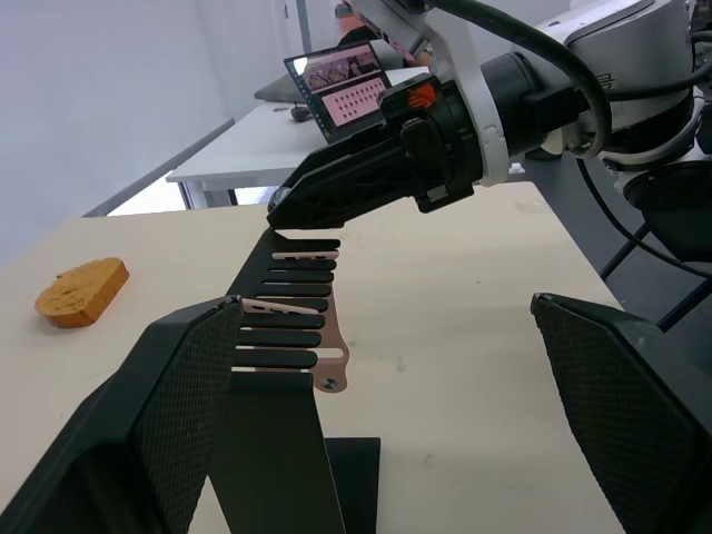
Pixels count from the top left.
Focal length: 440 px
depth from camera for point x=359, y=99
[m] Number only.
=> 1.014
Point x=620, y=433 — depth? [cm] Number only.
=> 7.0
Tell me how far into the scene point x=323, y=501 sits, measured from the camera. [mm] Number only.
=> 150
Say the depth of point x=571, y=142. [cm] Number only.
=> 22.9
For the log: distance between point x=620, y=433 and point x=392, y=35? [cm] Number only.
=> 17.1
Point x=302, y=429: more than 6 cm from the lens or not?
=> yes
